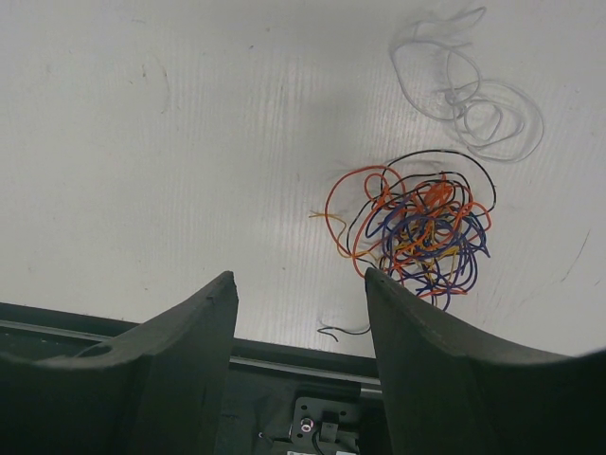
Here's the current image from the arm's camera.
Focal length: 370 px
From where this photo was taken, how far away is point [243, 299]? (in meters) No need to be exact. About 0.35m.
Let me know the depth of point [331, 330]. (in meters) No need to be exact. About 0.35m.
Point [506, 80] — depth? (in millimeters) About 263mm.
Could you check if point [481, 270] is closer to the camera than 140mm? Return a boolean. False
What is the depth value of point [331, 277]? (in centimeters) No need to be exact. About 33cm.
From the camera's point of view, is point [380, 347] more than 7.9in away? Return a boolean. False
